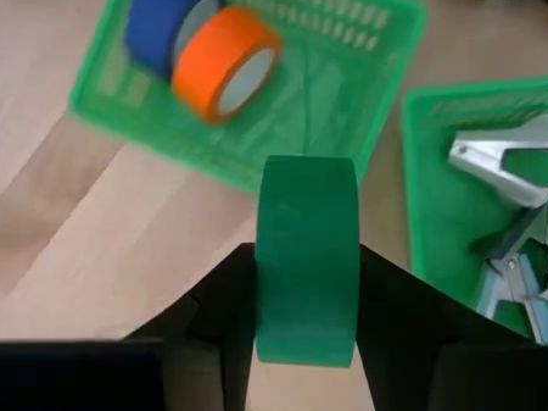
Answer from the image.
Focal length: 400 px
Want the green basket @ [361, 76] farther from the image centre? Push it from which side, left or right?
left
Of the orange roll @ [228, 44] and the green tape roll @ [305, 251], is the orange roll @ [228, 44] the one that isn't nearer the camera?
yes
